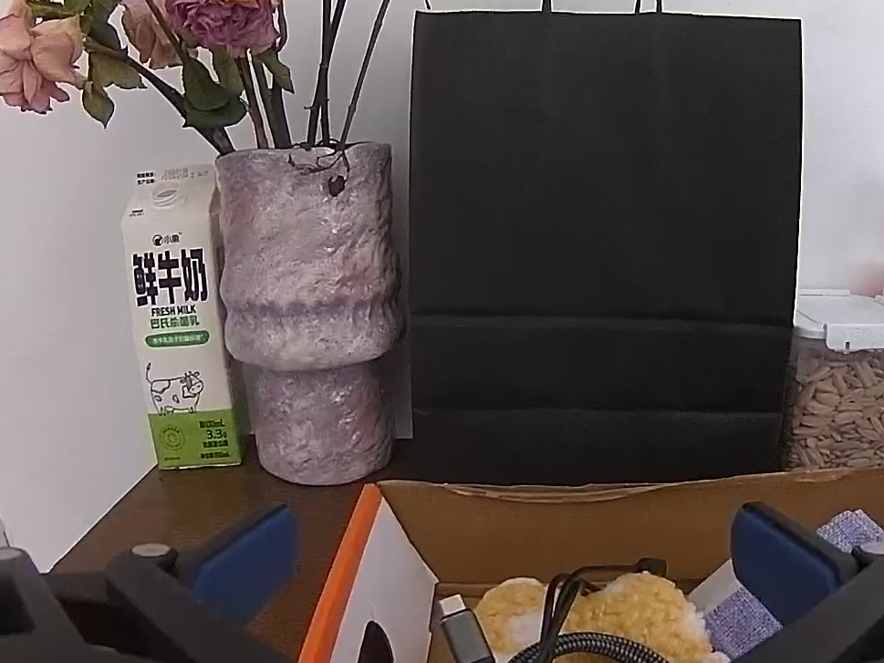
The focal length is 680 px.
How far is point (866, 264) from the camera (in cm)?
52.8
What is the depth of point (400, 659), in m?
0.272
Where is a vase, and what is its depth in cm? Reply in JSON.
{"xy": [310, 267], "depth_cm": 41.9}
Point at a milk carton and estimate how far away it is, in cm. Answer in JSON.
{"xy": [173, 251], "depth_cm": 44.8}
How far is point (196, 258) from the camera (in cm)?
45.4
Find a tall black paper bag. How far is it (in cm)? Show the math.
Position in the image: (604, 172)
Endpoints: (410, 186), (799, 188)
Apparent size = √((799 − 410)² + (188 − 186)²) = 389 px
Actual size ≈ 24.7 cm
Depth = focal length × actual size ÷ apparent size = 680 × 24.7 ÷ 389 = 43.2 cm
